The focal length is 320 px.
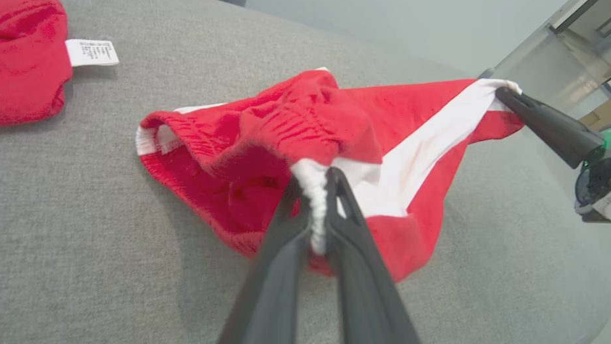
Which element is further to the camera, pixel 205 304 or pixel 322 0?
pixel 322 0

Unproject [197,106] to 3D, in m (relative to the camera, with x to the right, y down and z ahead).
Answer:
(-0.092, -0.057, 0.271)

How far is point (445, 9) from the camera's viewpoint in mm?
860

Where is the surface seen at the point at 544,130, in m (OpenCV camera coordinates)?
(0.185, -0.032, 0.243)

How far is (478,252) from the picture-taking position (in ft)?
1.14

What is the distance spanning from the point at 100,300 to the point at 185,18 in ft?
0.93

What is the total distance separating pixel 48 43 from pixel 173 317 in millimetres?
207

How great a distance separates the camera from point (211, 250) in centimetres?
21.8

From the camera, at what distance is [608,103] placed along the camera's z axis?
185.6 centimetres

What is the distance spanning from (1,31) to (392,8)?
0.83 meters

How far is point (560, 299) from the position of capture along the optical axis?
38.7cm

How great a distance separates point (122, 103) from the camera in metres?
0.24

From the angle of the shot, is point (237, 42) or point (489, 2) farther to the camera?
point (489, 2)

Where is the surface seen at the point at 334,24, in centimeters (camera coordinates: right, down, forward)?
(7.7, -38.6, 82.0)

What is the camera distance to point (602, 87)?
3.25 meters

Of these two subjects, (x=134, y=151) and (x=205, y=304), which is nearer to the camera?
(x=205, y=304)

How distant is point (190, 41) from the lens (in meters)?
0.31

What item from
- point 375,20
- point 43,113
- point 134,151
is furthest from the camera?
point 375,20

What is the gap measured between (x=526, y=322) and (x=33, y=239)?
439 mm

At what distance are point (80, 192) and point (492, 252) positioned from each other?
0.39m

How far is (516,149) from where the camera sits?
530 mm

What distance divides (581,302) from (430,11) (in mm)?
758

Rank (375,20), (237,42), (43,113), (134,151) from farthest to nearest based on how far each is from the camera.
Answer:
(375,20)
(237,42)
(134,151)
(43,113)
